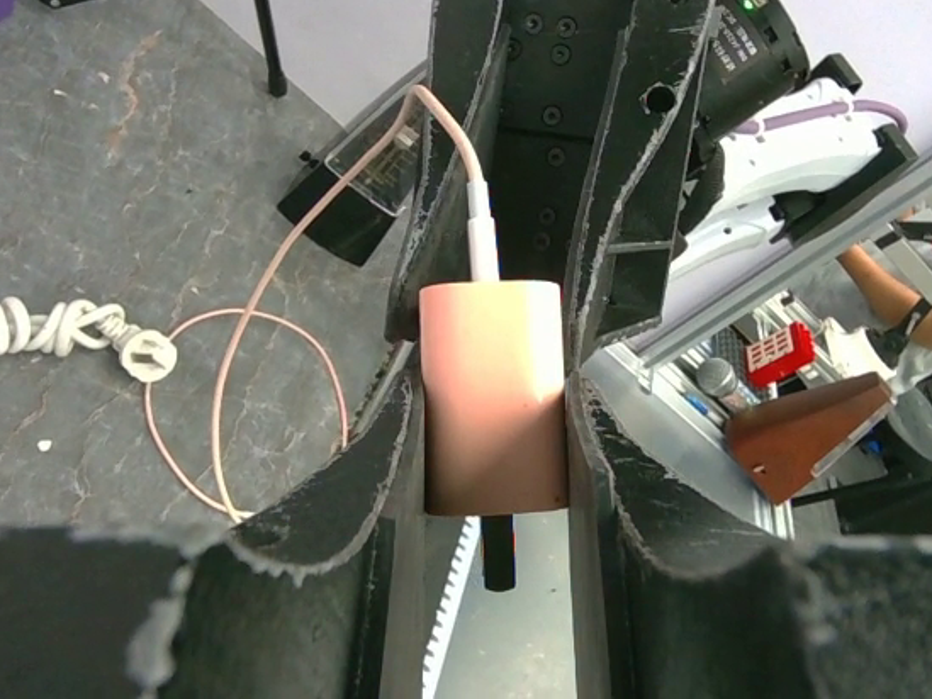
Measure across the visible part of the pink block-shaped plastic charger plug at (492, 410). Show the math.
Actual span ≈ 4.1 cm
Edges: (489, 281), (496, 514)
Span in the image = √((496 − 489)² + (514 − 281)²) = 233 px
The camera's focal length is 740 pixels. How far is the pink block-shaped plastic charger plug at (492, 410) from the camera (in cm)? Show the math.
Depth = focal length × actual span / span in the image = 740 × 4.1 / 233 = 13.0 cm
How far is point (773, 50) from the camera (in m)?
0.28
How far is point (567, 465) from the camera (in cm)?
12.7
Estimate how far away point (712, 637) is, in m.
0.05
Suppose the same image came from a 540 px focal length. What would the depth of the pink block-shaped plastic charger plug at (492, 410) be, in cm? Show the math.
Depth = focal length × actual span / span in the image = 540 × 4.1 / 233 = 9.5 cm
